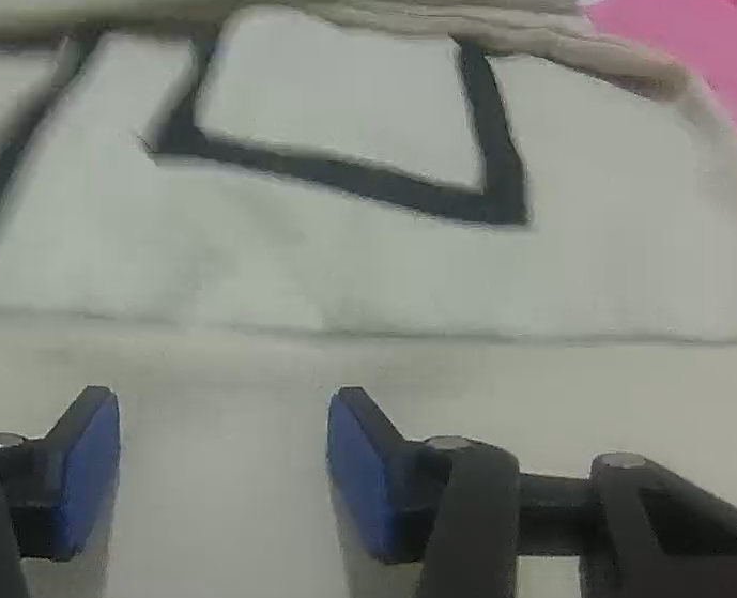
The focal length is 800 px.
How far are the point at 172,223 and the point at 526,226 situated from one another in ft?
0.331

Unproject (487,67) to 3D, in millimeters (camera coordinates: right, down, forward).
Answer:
(49, -90, 307)

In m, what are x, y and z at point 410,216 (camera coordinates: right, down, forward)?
(0.012, -0.024, 0.230)

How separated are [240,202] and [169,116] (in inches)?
2.27

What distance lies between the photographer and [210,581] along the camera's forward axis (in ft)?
0.454

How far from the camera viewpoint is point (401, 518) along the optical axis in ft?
0.307

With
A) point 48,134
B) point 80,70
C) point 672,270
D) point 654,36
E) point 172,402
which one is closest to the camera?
point 172,402

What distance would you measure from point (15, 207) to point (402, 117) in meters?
0.132

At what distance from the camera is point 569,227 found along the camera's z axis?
229 mm

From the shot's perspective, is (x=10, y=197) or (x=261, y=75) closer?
(x=10, y=197)

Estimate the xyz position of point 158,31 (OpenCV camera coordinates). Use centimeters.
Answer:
(-8.7, -11.4, 31.8)

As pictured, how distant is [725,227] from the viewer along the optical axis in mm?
227

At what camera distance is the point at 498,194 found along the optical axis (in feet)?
0.795

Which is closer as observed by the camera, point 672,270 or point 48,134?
point 672,270

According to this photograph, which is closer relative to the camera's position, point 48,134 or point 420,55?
point 48,134

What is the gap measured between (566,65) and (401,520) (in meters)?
0.262

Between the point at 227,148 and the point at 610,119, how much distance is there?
139 millimetres

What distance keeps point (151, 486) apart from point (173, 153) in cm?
11.9

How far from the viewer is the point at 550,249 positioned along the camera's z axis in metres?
0.221

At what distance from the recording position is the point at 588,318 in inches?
7.81

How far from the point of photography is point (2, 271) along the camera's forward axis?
0.627 feet

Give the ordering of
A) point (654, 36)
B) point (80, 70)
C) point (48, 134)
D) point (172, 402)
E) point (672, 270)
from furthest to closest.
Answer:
point (654, 36), point (80, 70), point (48, 134), point (672, 270), point (172, 402)

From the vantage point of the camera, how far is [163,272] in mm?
195
